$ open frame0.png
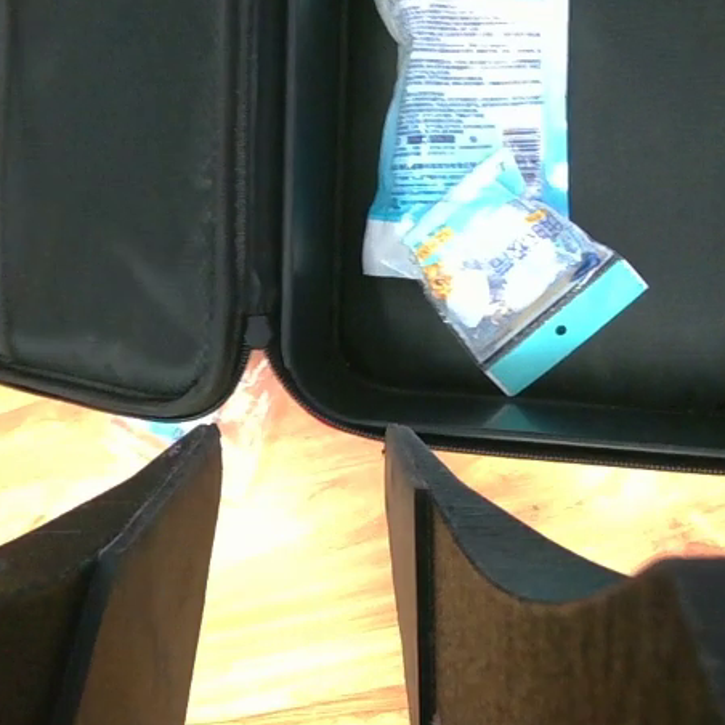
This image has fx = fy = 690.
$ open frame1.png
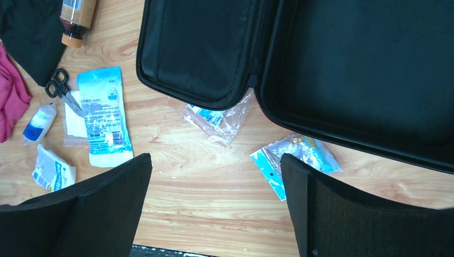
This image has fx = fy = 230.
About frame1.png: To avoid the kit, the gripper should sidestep left.
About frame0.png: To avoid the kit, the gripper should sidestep right.
